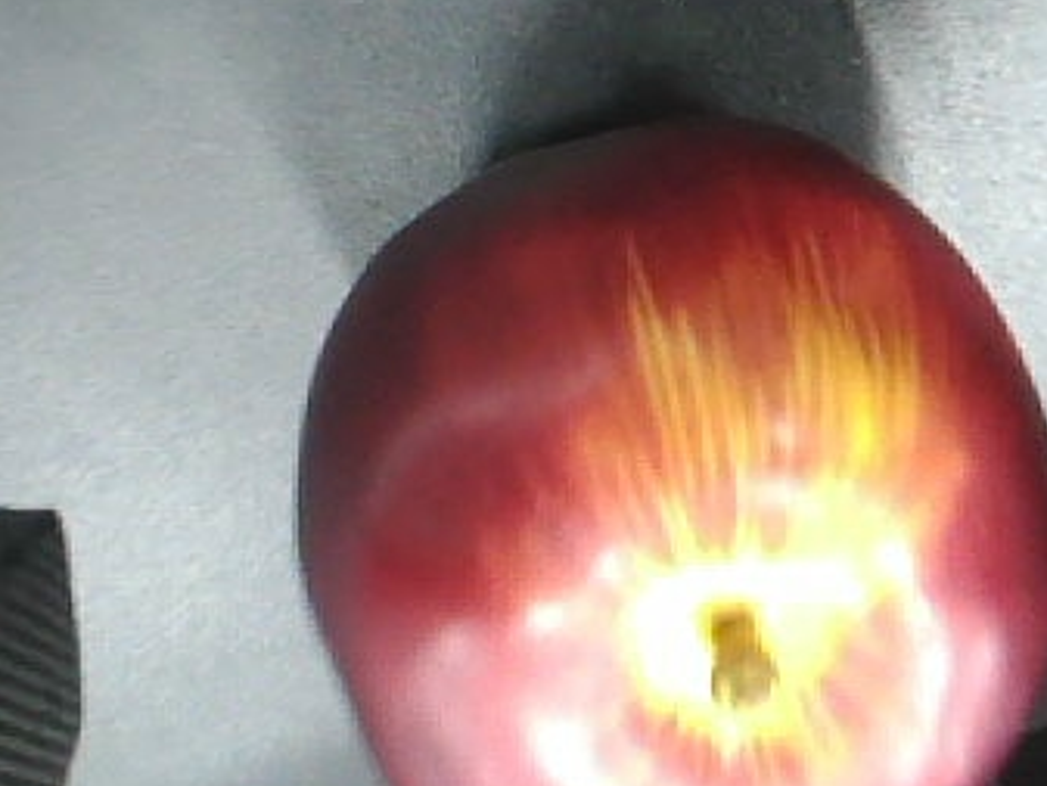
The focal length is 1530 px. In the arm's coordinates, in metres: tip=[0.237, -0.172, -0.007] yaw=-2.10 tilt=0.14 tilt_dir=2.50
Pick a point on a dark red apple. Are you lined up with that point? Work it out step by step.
Dark red apple: pixel (688, 517)
Spot straight below the gripper: (642, 595)
Error right in the image ~ 0.003 m
Error up in the image ~ 0.006 m
Image right, in the arm's axes = (cos(yaw), sin(yaw)) = (cos(-2.10), sin(-2.10)) = (-0.505, -0.863)
Image up, in the arm's axes = (-sin(yaw), cos(yaw)) = (0.863, -0.505)
Move = error right * image right + error up * image up = 0.003 * (-0.505, -0.863) + 0.006 * (0.863, -0.505) = (0.004, -0.006) m
Target = tip + move = (0.237, -0.172) + (0.004, -0.006) = (0.241, -0.178) m
Length of the move = sqrt(0.004**2 + (-0.006)**2) = 0.007 m
Lined up (within 0.02 m)? 0.007 < 0.02, so yes
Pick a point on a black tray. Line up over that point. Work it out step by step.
Black tray: pixel (107, 4)
Spot straight below the gripper: (642, 595)
Error right in the image ~ -0.062 m
Error up in the image ~ 0.021 m
Image right, in the arm's axes = (cos(yaw), sin(yaw)) = (cos(-2.10), sin(-2.10)) = (-0.505, -0.863)
Image up, in the arm's axes = (-sin(yaw), cos(yaw)) = (0.863, -0.505)
Move = error right * image right + error up * image up = -0.062 * (-0.505, -0.863) + 0.021 * (0.863, -0.505) = (0.049, 0.043) m
Target = tip + move = (0.237, -0.172) + (0.049, 0.043) = (0.286, -0.129) m
Length of the move = sqrt(0.049**2 + 0.043**2) = 0.065 m
Lined up to begin with (within 0.02 m)? 0.065 >= 0.02, so no
